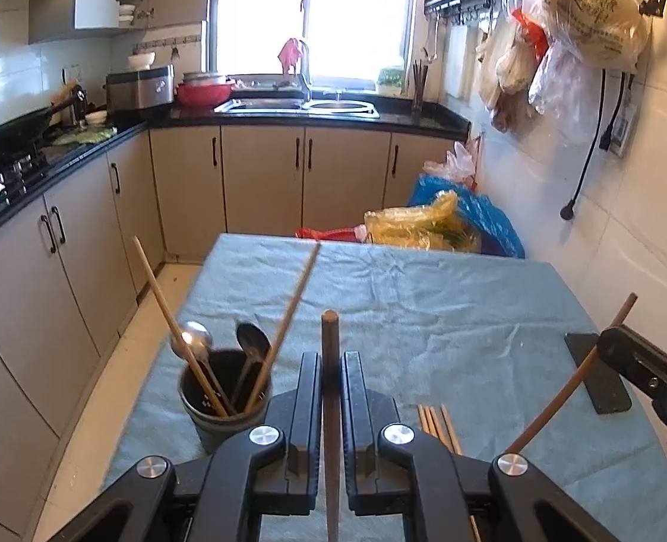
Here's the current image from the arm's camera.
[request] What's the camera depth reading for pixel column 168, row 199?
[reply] 163.9 centimeters.
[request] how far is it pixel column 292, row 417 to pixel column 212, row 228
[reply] 177.3 centimeters.
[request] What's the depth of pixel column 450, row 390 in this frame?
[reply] 42.8 centimeters.
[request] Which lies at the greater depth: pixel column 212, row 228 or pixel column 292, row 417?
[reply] Pixel column 212, row 228.
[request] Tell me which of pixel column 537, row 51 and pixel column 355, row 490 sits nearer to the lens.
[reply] Pixel column 355, row 490.
